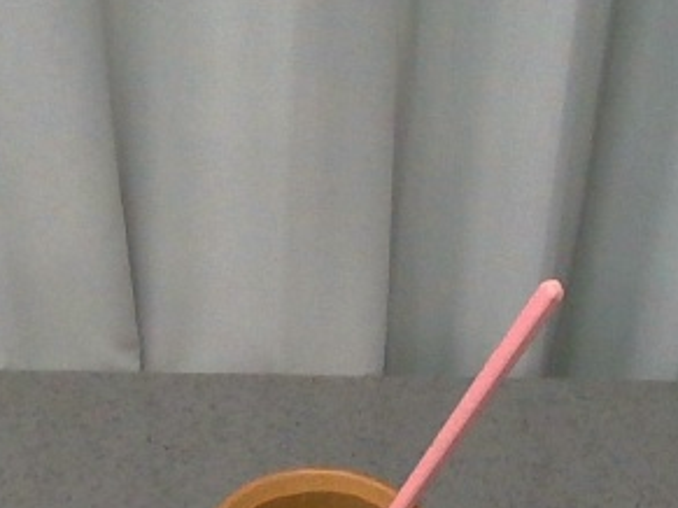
point (154, 36) z-depth	0.564 m
dist point (655, 57) to point (541, 394)	0.227 m
point (655, 57) camera range	0.609 m
depth to point (541, 394)	0.626 m
range to point (413, 173)	0.630 m
